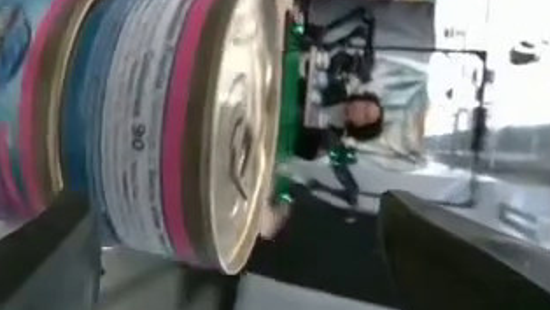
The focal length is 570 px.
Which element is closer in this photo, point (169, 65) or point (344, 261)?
point (169, 65)

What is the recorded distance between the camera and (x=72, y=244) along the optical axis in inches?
3.21

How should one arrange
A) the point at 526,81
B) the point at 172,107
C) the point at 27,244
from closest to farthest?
the point at 27,244
the point at 172,107
the point at 526,81

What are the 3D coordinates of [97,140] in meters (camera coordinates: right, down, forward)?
(-0.043, -0.003, 0.132)

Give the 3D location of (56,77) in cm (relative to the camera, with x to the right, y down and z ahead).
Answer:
(-5.5, -1.9, 13.5)

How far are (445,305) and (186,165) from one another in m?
0.06

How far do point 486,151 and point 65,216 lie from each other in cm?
406.9

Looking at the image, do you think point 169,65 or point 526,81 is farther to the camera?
point 526,81

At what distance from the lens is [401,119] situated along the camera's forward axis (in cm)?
397.4

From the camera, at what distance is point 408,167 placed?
3962mm

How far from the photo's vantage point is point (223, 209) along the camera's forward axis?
0.14m

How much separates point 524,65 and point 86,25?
4.13 m

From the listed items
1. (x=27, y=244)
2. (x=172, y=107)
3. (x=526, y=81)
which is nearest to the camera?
(x=27, y=244)

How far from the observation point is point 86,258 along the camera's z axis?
0.09 metres

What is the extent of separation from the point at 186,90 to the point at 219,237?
37mm

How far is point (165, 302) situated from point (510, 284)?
368.7cm

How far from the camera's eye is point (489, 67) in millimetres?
3909

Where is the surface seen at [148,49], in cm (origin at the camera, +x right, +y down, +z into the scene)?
(-3.1, -2.5, 13.3)

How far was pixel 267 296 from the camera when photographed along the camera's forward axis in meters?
4.16

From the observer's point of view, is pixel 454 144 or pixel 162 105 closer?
pixel 162 105

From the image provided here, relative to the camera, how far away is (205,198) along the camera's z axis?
13.1 centimetres

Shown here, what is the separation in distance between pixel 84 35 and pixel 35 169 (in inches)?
1.43

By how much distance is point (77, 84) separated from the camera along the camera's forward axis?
134mm
